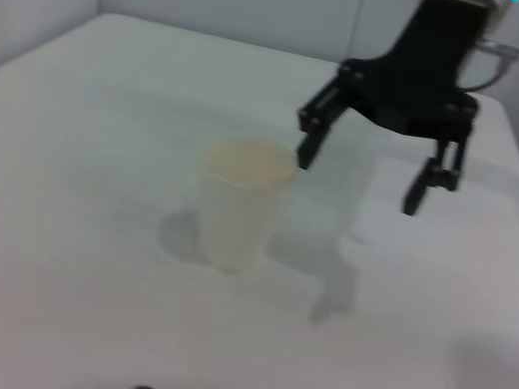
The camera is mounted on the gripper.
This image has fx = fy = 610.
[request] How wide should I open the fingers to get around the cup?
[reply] 58 mm.
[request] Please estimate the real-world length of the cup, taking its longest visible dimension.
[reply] 100 mm.
